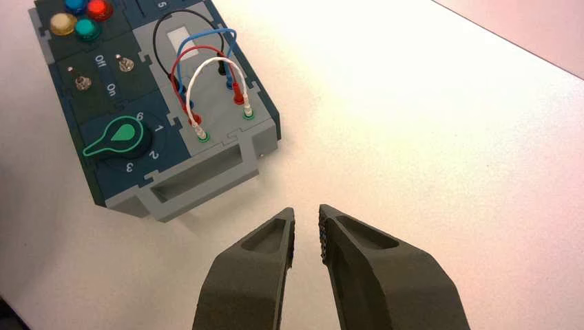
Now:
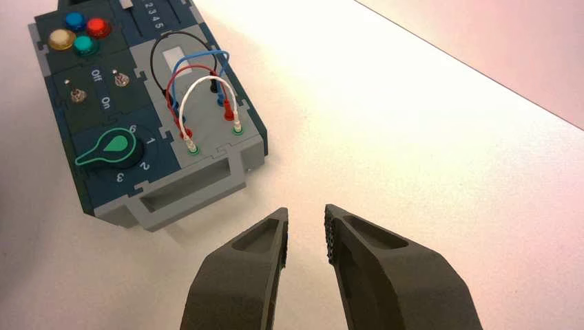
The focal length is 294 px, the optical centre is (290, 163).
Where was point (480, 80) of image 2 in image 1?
[510, 51]
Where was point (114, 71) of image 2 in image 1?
[118, 56]
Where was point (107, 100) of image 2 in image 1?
[112, 86]
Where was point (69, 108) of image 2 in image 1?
[75, 97]
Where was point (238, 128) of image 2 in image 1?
[249, 113]
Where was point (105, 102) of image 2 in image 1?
[110, 89]
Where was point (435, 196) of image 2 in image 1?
[459, 179]
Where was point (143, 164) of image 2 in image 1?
[152, 153]
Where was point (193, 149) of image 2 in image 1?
[202, 136]
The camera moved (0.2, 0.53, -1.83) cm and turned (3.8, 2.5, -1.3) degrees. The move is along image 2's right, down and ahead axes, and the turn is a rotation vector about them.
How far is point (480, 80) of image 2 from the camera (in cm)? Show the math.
Same point in image 1: (510, 51)
Lens distortion: small
With the camera's turn undone = (510, 51) rotated by (-3.8, -2.5, 1.3) degrees = (488, 80)
Shift in x = 488 − 480 = 8 px, too small to triangulate
Depth by eye ≈ 50.6 cm
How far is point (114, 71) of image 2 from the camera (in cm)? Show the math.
Same point in image 1: (118, 56)
Lens distortion: small
With the camera's turn undone = (118, 56) rotated by (-3.8, -2.5, 1.3) degrees = (107, 71)
Shift in x = 107 − 114 = -7 px, too small to triangulate
Depth by eye ≈ 37.6 cm
